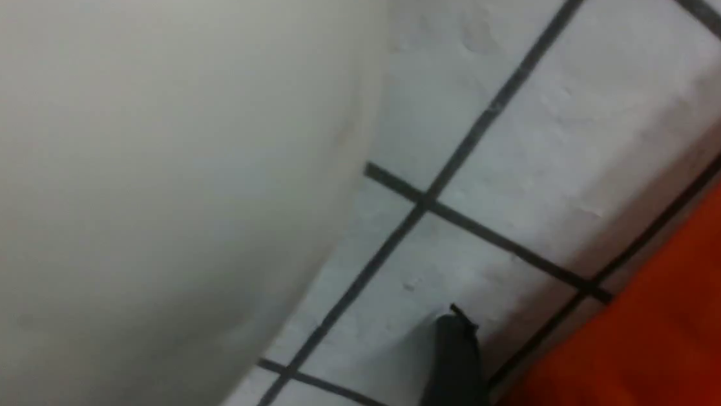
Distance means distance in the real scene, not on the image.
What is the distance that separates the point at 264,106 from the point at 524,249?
0.169ft

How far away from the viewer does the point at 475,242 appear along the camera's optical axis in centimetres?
10.1

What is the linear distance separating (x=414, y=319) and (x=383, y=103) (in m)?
0.043

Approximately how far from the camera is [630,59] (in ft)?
0.286

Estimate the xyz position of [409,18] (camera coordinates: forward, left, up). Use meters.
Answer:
(0.083, -0.007, 0.026)

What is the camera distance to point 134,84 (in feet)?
0.276

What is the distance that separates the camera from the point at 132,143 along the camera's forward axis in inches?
3.43

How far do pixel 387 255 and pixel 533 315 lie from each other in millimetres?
32

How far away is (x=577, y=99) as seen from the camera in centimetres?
8.9

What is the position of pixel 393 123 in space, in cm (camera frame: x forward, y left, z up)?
(9.0, -0.5, 1.2)

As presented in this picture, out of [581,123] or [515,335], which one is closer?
[581,123]

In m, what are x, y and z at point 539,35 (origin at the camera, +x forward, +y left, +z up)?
(0.084, -0.026, 0.024)

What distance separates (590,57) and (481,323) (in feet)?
0.171

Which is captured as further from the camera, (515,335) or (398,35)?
(515,335)

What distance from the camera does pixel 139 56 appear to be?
0.083 meters

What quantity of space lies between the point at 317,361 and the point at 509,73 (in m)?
0.064

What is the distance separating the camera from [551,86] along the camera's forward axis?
0.289ft

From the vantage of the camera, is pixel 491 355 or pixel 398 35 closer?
pixel 398 35

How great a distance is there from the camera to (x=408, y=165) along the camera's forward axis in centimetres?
9.4

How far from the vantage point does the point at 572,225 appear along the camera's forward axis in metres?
0.101

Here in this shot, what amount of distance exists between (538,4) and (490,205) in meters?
0.033
